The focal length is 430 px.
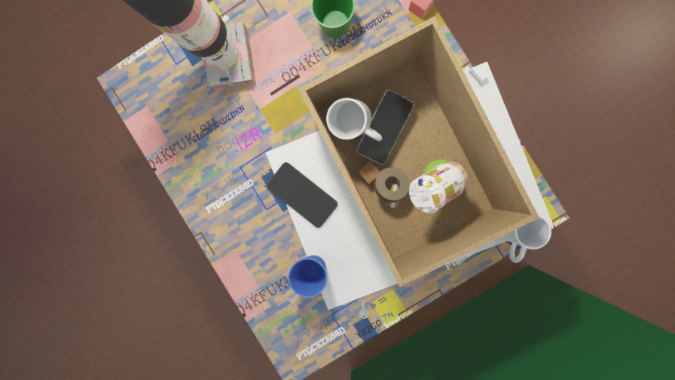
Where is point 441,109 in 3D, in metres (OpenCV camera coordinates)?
(0.225, -0.175, 0.946)

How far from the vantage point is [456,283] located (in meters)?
0.95

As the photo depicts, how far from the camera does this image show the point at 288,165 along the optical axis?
96.0 cm

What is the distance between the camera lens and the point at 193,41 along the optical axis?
726 millimetres

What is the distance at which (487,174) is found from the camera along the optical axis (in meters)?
0.86

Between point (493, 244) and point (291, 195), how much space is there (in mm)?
452

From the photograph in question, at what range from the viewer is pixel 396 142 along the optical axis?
95.2 centimetres

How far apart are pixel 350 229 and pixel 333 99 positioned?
28.5cm

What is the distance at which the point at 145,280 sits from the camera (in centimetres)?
162.9

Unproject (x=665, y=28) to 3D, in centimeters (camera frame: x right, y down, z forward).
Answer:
(114.4, -56.4, 151.7)

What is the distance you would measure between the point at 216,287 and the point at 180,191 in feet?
2.40

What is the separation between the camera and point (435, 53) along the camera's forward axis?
796 mm

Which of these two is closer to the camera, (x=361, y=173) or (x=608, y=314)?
(x=361, y=173)

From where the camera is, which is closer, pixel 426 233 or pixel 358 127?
pixel 358 127

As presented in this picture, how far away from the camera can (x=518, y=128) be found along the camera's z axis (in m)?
1.55

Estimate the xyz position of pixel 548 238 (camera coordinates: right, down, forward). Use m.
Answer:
(0.410, 0.095, 0.846)

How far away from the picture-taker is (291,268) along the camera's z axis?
0.86 metres

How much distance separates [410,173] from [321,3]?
0.40 m

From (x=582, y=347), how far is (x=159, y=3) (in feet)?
3.41

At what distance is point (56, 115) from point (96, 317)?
77.8 centimetres
